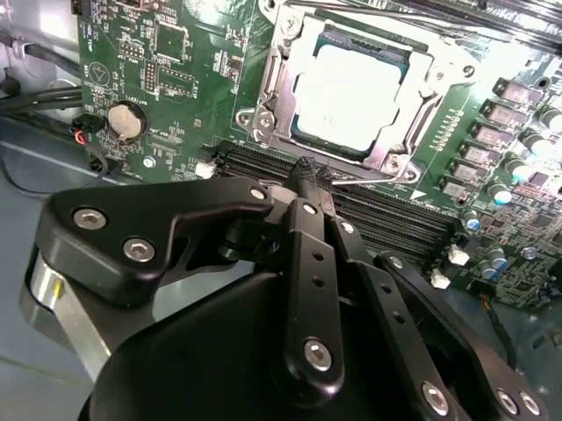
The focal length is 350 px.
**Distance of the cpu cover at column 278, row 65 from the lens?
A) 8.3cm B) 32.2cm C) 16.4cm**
C

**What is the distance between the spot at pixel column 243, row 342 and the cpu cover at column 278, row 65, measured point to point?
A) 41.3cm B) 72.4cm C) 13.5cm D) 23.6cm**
C

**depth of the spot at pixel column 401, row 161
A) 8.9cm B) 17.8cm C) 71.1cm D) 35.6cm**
B

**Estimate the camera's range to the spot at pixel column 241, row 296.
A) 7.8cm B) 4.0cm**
A

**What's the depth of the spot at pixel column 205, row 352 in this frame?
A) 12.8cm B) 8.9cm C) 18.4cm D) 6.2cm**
D

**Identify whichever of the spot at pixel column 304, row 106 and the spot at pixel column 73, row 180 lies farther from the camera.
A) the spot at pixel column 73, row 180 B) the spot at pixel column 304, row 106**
A

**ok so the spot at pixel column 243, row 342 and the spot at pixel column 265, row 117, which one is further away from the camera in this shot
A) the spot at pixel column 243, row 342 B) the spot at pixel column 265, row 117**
B

